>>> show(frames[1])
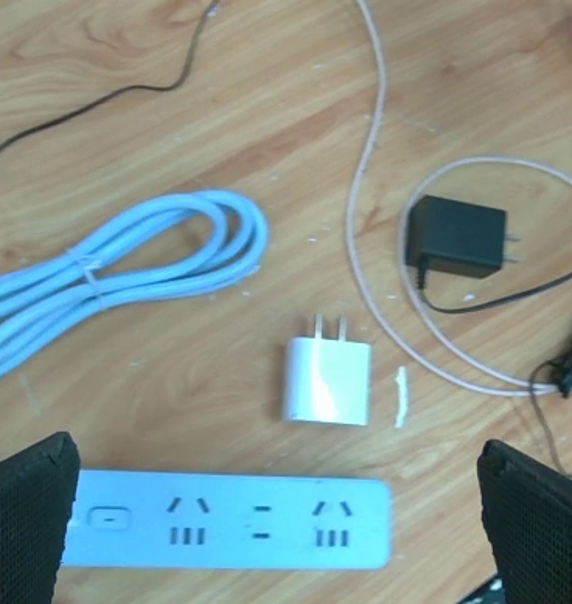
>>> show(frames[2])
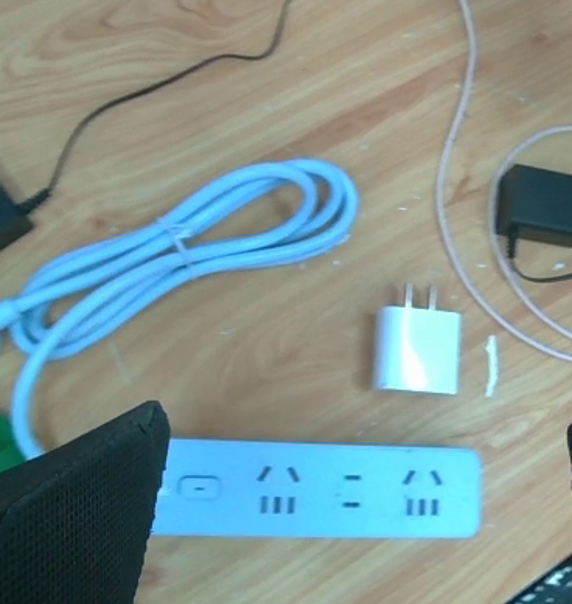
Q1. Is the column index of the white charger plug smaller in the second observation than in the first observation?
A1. no

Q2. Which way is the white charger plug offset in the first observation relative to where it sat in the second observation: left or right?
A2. left

